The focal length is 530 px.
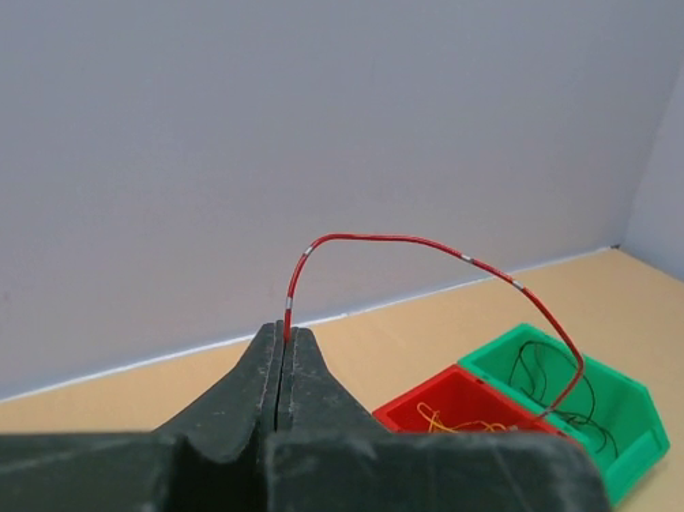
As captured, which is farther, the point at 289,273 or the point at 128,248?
the point at 289,273

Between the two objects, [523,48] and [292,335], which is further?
[523,48]

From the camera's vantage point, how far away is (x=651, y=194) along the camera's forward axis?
0.93 metres

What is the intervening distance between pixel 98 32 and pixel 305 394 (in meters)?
0.50

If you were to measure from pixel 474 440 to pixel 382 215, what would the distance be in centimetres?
69.6

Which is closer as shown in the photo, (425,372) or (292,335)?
(292,335)

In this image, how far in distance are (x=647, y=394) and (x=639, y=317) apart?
0.28 metres

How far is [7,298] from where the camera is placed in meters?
0.55

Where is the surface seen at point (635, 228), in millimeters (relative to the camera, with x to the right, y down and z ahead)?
(515, -48, 967)

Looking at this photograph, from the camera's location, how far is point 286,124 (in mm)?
604

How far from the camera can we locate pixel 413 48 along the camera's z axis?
63.1 centimetres

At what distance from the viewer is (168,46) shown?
1.678 feet

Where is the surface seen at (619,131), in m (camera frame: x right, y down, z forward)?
(0.428, -0.192, 0.855)

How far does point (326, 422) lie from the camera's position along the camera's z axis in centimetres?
7.9

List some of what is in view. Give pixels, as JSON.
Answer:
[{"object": "red cable", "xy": [394, 237]}]

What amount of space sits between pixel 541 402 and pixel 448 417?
0.441 feet

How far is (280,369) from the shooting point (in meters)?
0.10

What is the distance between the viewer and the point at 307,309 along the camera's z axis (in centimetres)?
74.3
